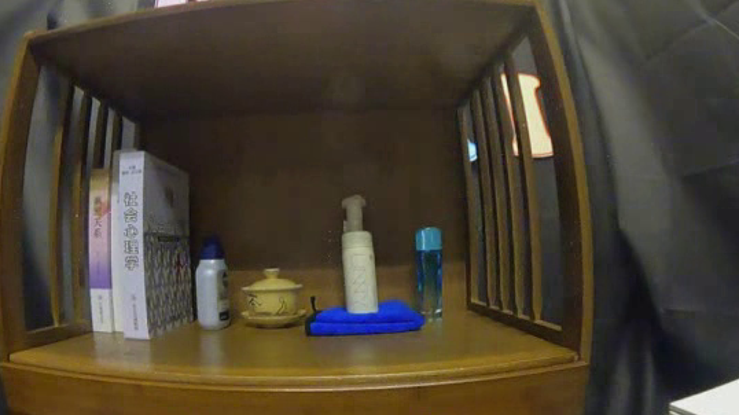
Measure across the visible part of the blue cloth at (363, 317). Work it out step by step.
Actual size: about 13.4 cm
Edge pixels: (307, 323), (419, 313)
Size in pixels = sqrt((419 - 307)^2 + (323 - 313)^2) = 112 px
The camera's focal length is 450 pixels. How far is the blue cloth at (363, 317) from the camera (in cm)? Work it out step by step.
Depth = focal length * actual size / size in pixels = 450 * 13.4 / 112 = 53.8 cm
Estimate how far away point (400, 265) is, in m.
0.689
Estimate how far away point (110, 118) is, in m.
0.603
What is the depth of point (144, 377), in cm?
35.4
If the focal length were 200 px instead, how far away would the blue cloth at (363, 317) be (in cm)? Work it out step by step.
Depth = focal length * actual size / size in pixels = 200 * 13.4 / 112 = 23.9 cm
